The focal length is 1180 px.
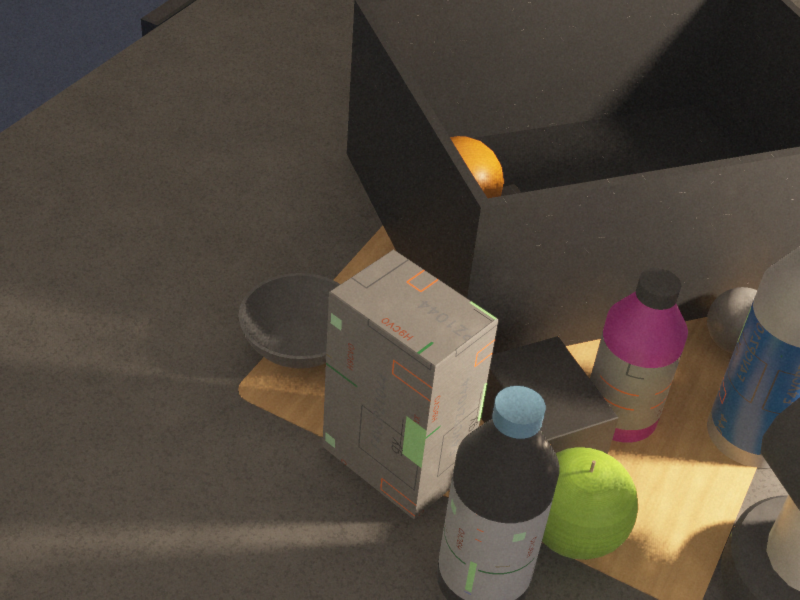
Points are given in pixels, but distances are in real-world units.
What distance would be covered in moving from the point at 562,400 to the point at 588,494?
93 mm

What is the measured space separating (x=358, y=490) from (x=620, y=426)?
0.683ft

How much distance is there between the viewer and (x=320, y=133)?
1.185m

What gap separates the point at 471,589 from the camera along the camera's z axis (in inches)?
30.70

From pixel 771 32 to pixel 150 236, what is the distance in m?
0.614

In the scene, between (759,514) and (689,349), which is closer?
(759,514)

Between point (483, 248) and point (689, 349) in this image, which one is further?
point (689, 349)

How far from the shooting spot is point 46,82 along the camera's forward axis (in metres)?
2.651

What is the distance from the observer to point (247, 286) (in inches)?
40.03

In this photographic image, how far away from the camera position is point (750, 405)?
0.873m

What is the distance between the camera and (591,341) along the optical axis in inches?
39.24

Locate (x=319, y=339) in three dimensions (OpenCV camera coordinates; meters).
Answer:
(-0.066, 0.032, 0.970)

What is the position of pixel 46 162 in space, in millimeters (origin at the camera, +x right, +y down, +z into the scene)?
(-336, -131, 1120)

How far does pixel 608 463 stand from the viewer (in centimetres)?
81.2

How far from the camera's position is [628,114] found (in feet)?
4.075

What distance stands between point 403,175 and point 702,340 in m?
0.292

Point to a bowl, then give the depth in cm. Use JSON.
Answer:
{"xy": [288, 319], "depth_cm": 98.3}

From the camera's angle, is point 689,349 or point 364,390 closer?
point 364,390
